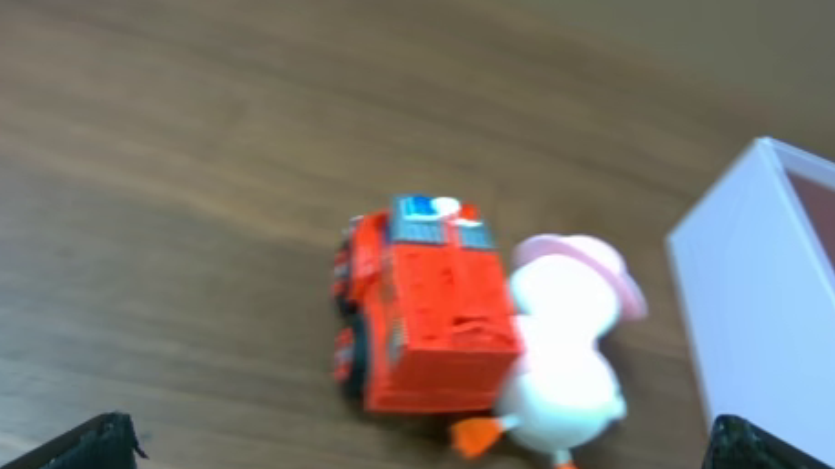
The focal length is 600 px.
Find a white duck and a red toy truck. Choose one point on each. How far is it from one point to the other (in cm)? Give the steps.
White duck: pixel (574, 287), depth ~ 26.8 cm
Red toy truck: pixel (428, 342), depth ~ 19.9 cm
Gap in the image plane ~ 6.8 cm
Depth gap = 26.8 - 19.9 = 6.9 cm
Total distance = sqrt(gap in the image plane**2 + depth gap**2) = sqrt(6.8**2 + 6.9**2) = 9.7 cm
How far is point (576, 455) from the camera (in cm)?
26.5
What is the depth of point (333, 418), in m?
0.241
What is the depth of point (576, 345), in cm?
24.9
